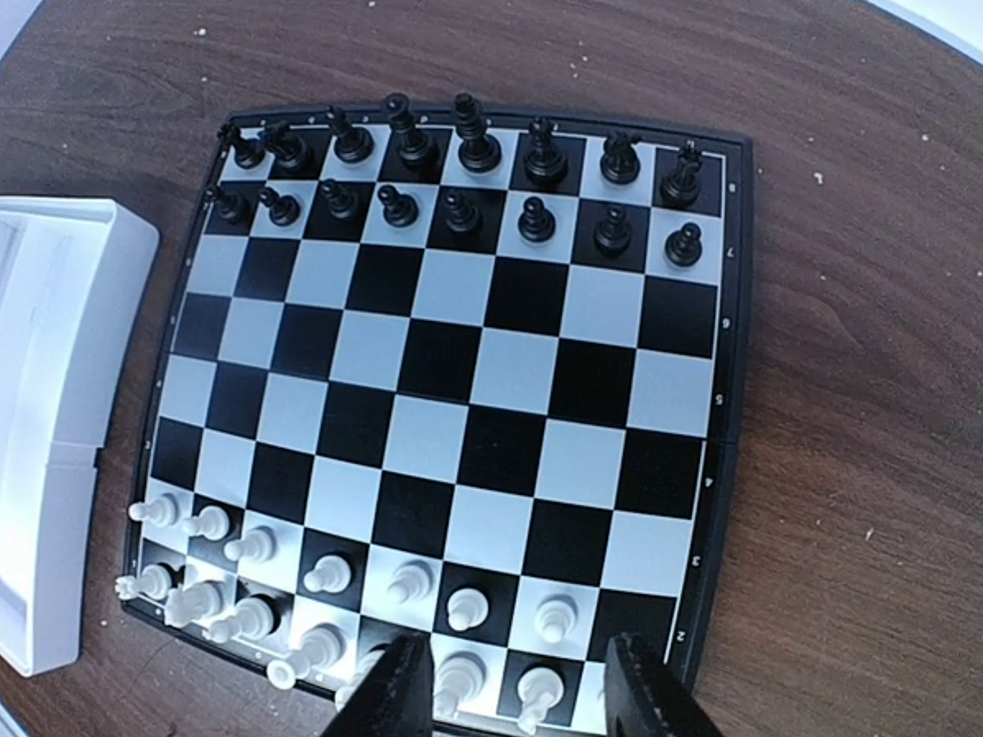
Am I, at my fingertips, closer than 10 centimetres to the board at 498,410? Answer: nope
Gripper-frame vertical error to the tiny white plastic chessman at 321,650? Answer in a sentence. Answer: For the arm to point straight at the tiny white plastic chessman at 321,650, its up/down shift in gripper coordinates is 10.2 centimetres down.
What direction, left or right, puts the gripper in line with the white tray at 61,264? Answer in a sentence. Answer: For alignment with the white tray at 61,264, the direction of travel is left.
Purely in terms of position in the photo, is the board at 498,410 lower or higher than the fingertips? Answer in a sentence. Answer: In the photo, the board at 498,410 appears higher than the fingertips.
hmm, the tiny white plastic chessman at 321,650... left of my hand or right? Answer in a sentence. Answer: To center on the tiny white plastic chessman at 321,650, the arm must translate left.
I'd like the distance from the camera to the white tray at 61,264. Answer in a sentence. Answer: The distance from the camera to the white tray at 61,264 is 27.7 centimetres.
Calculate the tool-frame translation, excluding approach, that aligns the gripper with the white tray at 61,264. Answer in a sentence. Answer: In the tool frame, pointing the fingers straight at the white tray at 61,264 calls for a shift of 29.3 centimetres left and 3.7 centimetres up.
